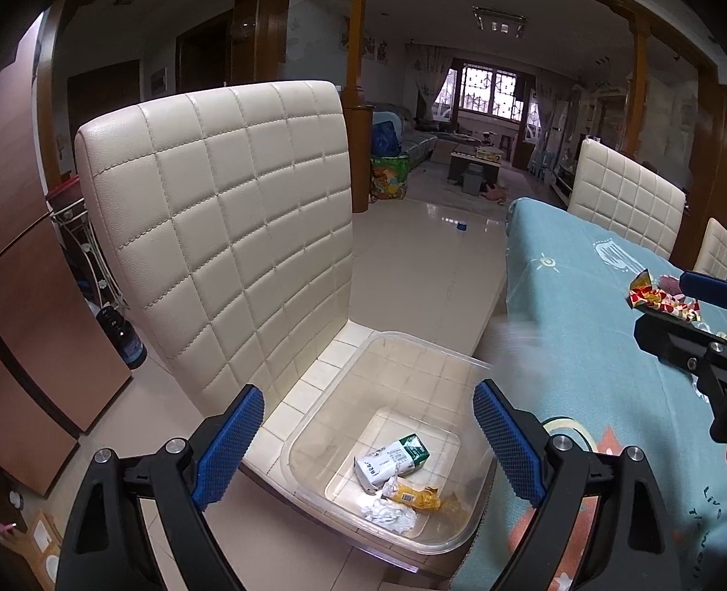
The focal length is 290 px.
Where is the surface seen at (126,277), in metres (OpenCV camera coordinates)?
(-0.204, -0.017, 0.189)

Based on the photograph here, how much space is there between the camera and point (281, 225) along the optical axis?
1.216 feet

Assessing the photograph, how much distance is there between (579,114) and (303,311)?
5135 mm

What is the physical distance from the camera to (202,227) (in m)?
0.258

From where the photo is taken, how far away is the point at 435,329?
1.296 metres

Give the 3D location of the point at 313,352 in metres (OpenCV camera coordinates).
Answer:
(-0.099, 0.111, 0.559)

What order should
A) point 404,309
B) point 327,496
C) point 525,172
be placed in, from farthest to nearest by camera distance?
point 525,172 > point 404,309 > point 327,496

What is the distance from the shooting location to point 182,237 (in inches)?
9.31

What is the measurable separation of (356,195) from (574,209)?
1.810 meters

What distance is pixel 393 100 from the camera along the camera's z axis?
4.349 metres

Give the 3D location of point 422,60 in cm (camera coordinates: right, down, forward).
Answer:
(109.3, -452.2, 416.5)

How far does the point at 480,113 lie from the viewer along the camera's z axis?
453.3cm

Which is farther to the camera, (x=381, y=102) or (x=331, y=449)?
(x=381, y=102)

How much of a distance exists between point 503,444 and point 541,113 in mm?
6023

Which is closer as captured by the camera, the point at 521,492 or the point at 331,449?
the point at 521,492

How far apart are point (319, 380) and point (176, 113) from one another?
495 mm

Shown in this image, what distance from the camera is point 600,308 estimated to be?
0.259m

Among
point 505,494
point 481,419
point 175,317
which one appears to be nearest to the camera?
point 481,419

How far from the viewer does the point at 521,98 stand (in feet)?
13.025

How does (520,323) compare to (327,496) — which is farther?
(327,496)

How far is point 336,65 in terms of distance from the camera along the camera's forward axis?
6.151 ft

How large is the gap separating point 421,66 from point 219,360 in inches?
240.39

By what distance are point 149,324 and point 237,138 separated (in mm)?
216
